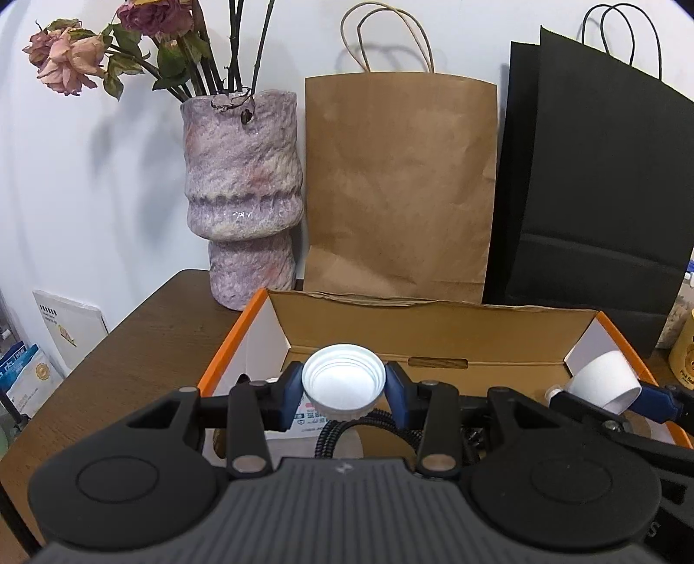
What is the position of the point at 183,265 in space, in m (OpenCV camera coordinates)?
(-0.274, -0.041, 0.498)

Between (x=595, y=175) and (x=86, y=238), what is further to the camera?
(x=86, y=238)

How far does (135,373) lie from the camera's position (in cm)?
26.7

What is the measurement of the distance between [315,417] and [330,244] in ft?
0.73

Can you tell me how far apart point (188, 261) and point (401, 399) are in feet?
1.58

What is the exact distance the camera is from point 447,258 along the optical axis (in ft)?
1.07

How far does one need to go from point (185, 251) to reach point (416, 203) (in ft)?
1.23

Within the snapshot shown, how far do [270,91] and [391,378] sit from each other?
0.879ft

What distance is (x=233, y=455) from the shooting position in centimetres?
6.2

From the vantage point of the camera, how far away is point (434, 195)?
30.6cm

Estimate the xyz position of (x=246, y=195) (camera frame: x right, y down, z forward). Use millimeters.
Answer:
(-94, -89, 289)

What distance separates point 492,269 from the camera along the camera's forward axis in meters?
0.33

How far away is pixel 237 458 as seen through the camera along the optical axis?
6.1cm

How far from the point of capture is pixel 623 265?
246 mm

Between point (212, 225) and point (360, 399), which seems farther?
point (212, 225)

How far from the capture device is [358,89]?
287mm

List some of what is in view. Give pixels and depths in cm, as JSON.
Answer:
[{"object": "box", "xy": [437, 338], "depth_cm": 28.5}, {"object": "white lid", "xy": [344, 381], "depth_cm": 14.0}]

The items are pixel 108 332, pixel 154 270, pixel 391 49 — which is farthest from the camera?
pixel 108 332
